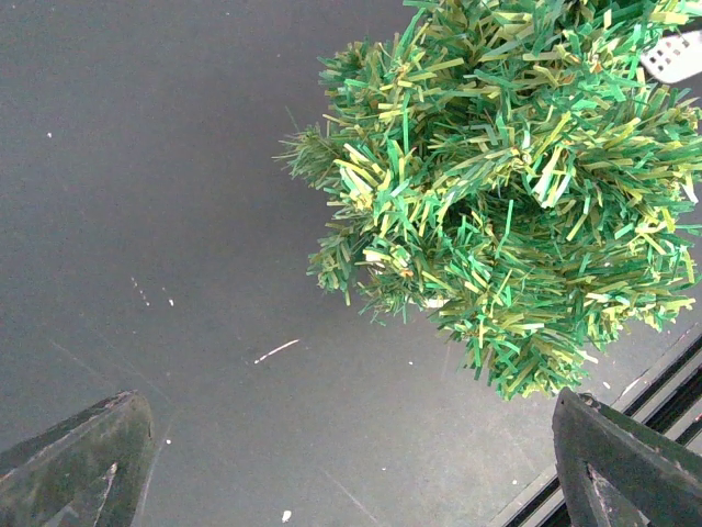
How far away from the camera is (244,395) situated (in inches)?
14.20

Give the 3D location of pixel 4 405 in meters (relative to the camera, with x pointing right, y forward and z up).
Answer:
(-0.290, 0.355, -0.116)

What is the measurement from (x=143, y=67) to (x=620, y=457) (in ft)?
1.60

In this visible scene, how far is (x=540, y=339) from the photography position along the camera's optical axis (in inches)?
7.35

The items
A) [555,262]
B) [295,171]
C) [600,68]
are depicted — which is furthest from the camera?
[295,171]

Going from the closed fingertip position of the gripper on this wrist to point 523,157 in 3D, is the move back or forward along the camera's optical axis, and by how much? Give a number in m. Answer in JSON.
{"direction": "forward", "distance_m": 0.022}

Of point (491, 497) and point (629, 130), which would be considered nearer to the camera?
point (629, 130)

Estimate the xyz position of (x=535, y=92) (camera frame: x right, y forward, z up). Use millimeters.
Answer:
(54, 125, 51)

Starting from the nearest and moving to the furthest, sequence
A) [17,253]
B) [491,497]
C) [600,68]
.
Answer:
[600,68]
[491,497]
[17,253]

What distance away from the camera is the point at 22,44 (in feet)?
1.39

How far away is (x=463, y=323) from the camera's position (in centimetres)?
15.2

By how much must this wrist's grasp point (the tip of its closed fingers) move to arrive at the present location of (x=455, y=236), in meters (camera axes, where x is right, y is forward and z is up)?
(0.039, 0.071, 0.045)

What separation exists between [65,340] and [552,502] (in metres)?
0.43

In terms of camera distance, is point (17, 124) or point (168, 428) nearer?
point (168, 428)

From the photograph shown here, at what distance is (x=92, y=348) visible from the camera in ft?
1.20

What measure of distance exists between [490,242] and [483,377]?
0.763ft

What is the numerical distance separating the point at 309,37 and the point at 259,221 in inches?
7.78

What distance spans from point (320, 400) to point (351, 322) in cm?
7.0

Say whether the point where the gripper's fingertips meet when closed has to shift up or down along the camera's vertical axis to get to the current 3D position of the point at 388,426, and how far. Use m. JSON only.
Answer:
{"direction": "down", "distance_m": 0.100}

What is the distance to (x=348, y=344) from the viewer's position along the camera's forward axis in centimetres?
37.1

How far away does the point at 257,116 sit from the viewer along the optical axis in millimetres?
412

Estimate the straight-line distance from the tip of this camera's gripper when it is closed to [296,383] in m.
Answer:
0.28

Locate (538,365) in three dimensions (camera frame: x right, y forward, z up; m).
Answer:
(0.081, 0.187, -0.043)

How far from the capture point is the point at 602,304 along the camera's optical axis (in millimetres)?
172

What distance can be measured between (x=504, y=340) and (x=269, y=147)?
0.32 m

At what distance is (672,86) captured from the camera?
427 mm

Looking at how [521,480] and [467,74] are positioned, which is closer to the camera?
[467,74]
